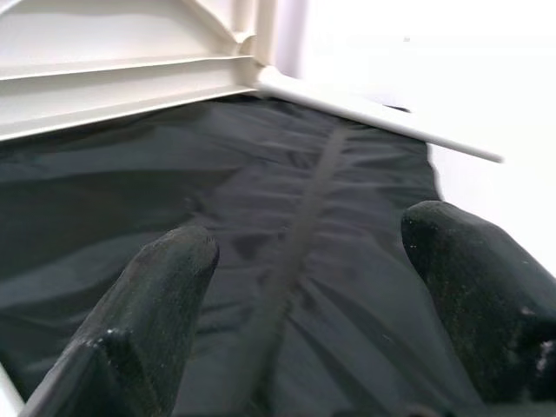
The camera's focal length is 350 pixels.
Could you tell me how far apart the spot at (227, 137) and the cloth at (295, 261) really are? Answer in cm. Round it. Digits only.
21
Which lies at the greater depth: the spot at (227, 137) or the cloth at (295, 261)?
spot at (227, 137)
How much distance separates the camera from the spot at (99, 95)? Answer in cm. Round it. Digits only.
37
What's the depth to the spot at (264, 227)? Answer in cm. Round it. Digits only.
26
